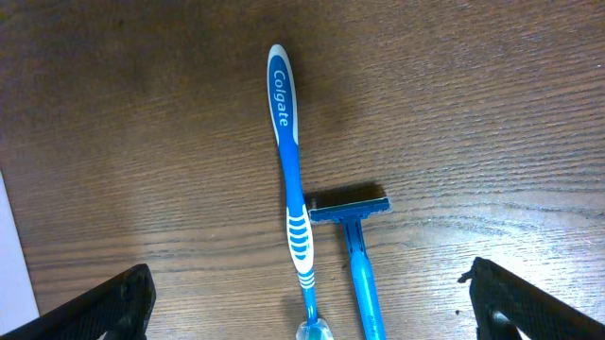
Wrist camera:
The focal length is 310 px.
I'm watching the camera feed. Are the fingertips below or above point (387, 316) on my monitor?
above
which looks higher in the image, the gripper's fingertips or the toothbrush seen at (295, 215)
the toothbrush seen at (295, 215)
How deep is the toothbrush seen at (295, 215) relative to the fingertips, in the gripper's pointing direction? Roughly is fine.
0.06 metres
